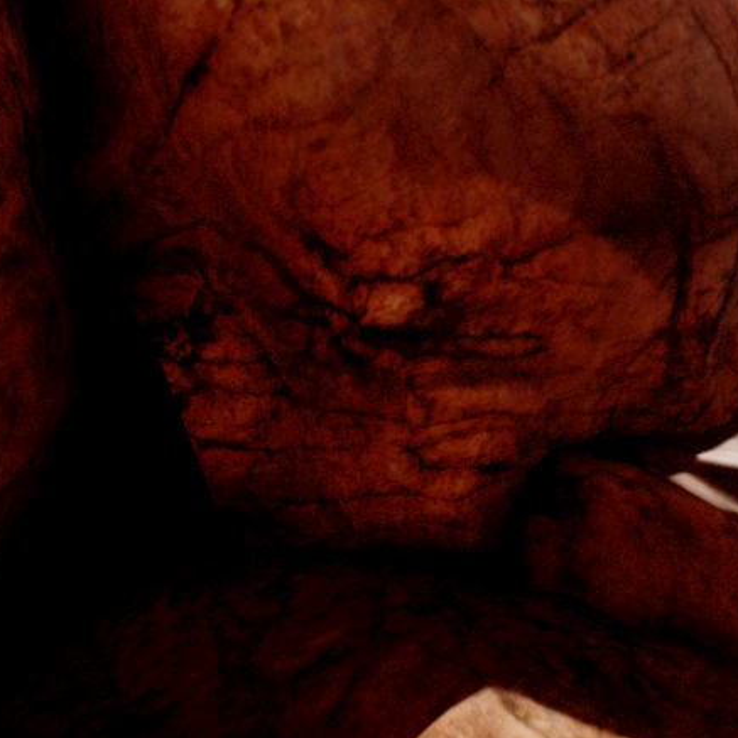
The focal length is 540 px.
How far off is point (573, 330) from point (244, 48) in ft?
13.8

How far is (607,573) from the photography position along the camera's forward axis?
18.8 ft

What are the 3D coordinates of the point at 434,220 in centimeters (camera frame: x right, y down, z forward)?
(65, -142, 528)

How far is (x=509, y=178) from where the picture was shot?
539 cm

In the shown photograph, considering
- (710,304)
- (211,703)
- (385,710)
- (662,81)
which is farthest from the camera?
(710,304)

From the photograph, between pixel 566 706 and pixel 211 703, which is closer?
pixel 566 706

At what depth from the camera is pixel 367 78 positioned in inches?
200

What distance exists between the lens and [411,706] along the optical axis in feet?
14.0

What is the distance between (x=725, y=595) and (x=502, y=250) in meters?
4.24

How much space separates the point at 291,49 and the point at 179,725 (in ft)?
19.7

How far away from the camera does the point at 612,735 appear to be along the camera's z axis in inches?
162

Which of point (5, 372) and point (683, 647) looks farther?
point (683, 647)

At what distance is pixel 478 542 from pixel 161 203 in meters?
5.46

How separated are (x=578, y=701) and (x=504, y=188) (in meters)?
4.80

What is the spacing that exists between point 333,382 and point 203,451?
1966mm

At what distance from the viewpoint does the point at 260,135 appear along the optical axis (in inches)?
211

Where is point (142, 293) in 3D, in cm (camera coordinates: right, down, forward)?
(-261, -86, 657)

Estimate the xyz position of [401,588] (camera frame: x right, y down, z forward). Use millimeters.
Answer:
(368, 2446, 5839)

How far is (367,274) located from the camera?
549 centimetres

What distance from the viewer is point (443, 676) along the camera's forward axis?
181 inches

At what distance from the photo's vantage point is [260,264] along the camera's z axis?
6.10m

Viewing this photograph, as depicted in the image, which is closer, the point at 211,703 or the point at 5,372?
the point at 5,372

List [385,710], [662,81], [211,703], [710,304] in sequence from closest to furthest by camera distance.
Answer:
[385,710], [211,703], [662,81], [710,304]
